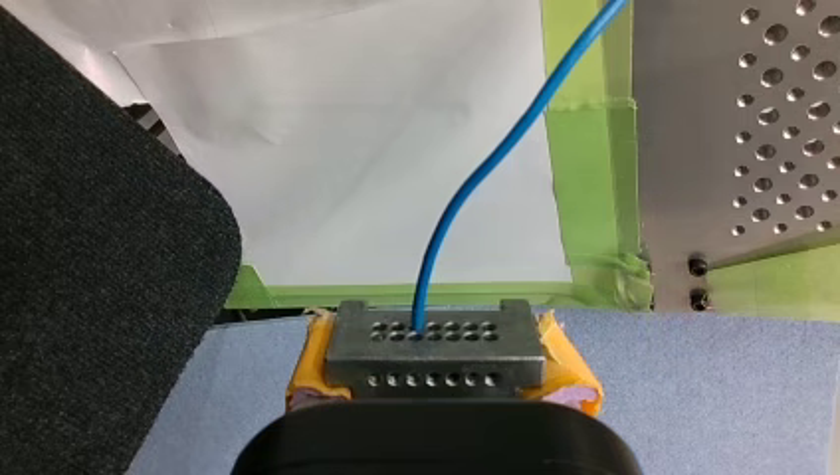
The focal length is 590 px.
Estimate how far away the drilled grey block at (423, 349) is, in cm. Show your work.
Real size: about 4.2 cm
Edges: (329, 349), (541, 349)
Size in the image = 541 - 329 = 212 px
Distance = focal length * real size / size in the image = 590 * 4.2 / 212 = 11.7 cm
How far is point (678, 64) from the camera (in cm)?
27.3
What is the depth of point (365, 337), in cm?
12.3
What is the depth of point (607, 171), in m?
0.32
